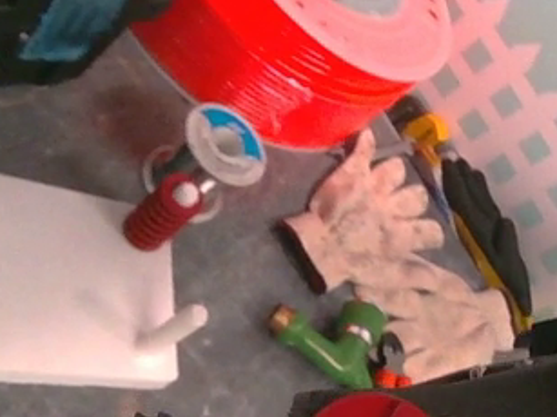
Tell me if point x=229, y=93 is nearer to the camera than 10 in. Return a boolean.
false
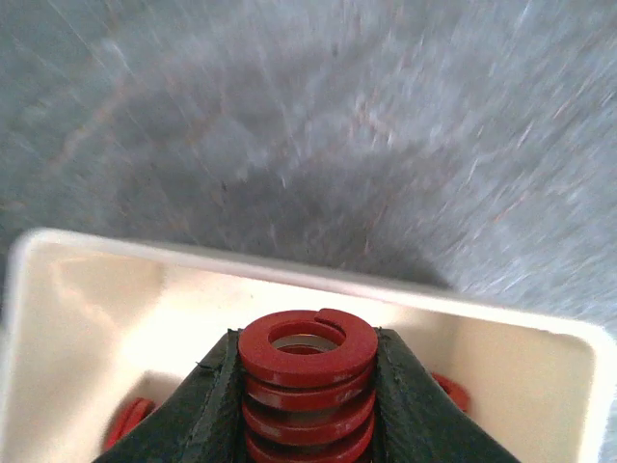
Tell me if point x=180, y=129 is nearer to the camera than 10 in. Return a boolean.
true
